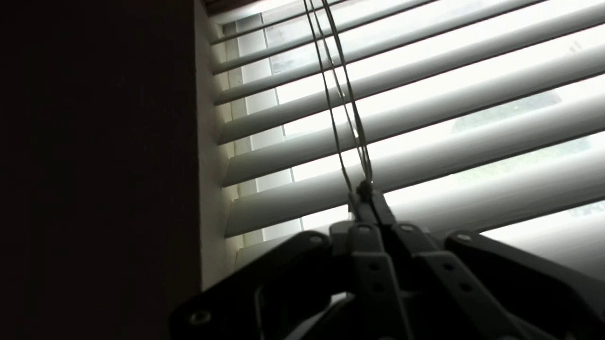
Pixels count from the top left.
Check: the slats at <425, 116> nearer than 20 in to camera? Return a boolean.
True
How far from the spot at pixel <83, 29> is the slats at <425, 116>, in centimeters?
34.5 cm.
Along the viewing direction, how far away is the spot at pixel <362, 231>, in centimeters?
12.6 cm.
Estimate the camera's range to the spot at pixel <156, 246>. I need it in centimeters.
21.7 cm.
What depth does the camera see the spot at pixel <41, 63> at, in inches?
13.4 in.
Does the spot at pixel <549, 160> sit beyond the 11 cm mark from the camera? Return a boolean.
True
